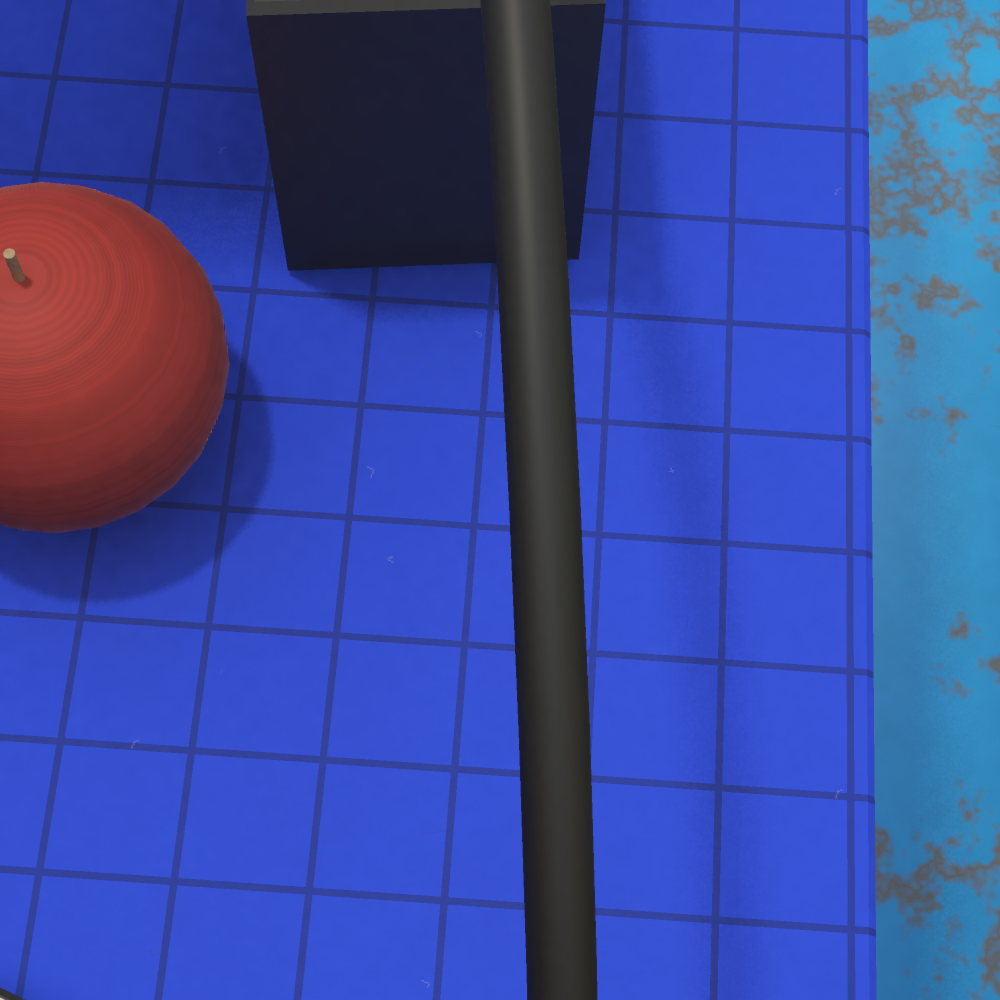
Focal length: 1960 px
**From the camera, how far is point [285, 161]? Measure in inches. Format: JSON**
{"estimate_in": 18.3}

**What's farther from the viewpoint: point [798, 842] or point [544, 189]? Format: JSON**
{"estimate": "point [798, 842]"}

**distance camera point [888, 253]
Measure in inches. Format: JSON**
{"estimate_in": 52.7}

**How far is point [600, 206] from me, looking through this camera? Measure in inches. Format: JSON**
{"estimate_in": 20.5}

**How far does the camera sit from point [251, 96]? Measure in inches. Format: JSON**
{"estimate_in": 21.0}

**distance from camera to point [586, 149]? Measure in inches. Format: JSON**
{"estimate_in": 18.3}

